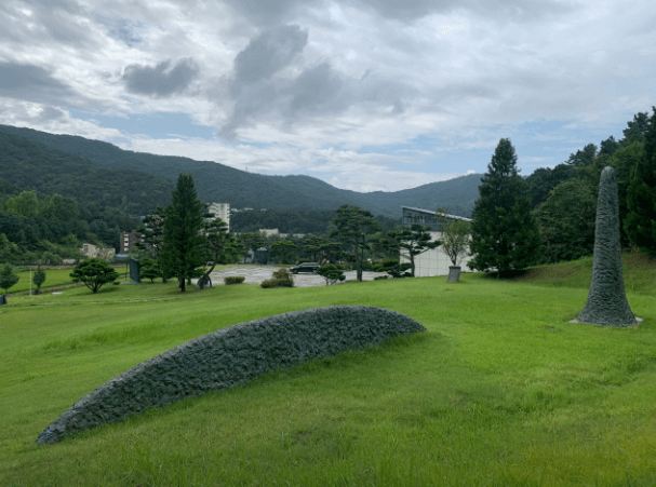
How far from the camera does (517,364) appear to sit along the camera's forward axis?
18.6 feet

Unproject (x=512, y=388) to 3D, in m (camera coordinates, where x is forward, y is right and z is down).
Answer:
(4.66, 2.22, 1.74)

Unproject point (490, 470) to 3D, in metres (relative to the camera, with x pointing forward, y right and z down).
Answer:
(2.65, 1.11, 1.55)

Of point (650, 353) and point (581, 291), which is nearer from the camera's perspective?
point (650, 353)

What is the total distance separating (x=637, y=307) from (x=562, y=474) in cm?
1078

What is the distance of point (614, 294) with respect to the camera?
8898mm

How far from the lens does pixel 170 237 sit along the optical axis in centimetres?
2667

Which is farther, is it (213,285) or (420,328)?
(213,285)

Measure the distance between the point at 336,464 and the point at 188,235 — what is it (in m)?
26.1

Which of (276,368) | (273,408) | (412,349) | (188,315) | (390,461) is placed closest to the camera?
(390,461)

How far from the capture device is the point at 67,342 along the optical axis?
9.67 meters

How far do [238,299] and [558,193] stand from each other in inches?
799

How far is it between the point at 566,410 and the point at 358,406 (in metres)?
2.16

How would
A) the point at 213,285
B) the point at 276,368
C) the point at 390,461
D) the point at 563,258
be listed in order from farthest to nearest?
the point at 213,285 → the point at 563,258 → the point at 276,368 → the point at 390,461

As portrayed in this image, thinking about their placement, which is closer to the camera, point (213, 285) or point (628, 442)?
point (628, 442)

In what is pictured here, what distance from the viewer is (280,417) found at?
12.9 ft

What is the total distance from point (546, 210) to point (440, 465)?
1037 inches

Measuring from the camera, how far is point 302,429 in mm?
3584

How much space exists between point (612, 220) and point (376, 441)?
29.4ft

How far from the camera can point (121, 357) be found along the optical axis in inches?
300

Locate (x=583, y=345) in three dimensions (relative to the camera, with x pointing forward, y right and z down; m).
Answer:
(6.84, 4.50, 1.79)

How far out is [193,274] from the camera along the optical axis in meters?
26.3

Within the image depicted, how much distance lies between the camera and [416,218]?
3503 cm
